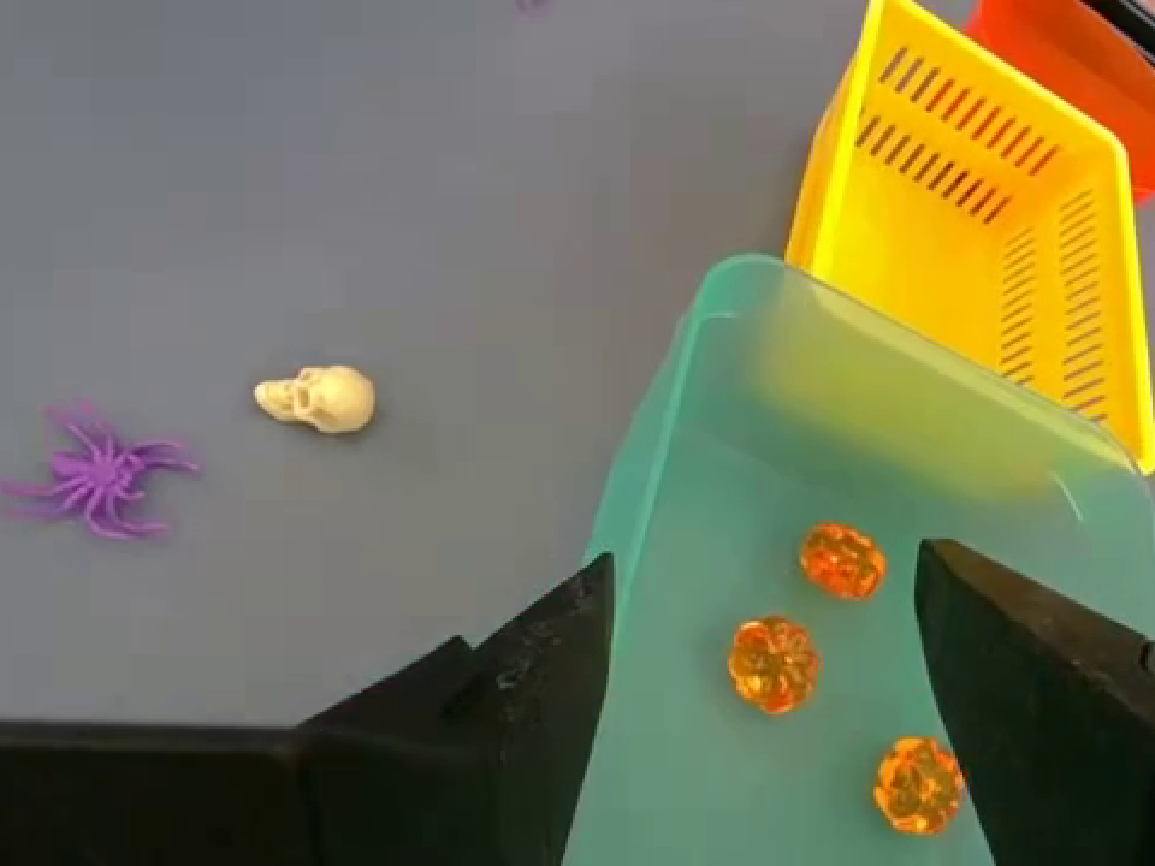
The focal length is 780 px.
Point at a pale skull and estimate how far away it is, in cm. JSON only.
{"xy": [314, 395], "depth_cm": 17.4}
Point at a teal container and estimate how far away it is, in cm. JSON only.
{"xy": [865, 600], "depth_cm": 22.5}
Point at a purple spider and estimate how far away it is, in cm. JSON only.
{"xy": [104, 470], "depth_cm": 15.8}
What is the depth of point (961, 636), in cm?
8.8
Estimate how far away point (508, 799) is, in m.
0.07
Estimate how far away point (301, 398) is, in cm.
17.6
